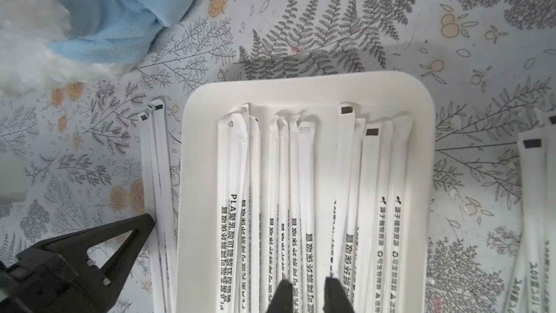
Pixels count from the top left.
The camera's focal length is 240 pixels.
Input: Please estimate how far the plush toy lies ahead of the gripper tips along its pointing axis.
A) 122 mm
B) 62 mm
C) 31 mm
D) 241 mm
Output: A)
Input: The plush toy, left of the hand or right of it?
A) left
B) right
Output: A)
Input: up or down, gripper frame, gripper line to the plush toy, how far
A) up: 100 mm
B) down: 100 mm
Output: A)
